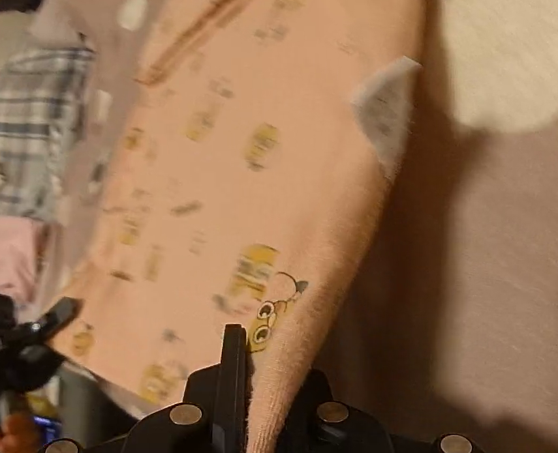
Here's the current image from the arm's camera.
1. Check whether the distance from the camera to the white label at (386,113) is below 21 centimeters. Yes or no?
yes
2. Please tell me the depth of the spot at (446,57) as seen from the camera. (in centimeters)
11.1 centimeters
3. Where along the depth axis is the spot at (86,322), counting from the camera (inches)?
10.4 inches
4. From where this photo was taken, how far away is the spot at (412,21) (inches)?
4.7 inches
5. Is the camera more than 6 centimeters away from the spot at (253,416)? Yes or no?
yes
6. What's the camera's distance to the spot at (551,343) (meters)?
0.071 meters
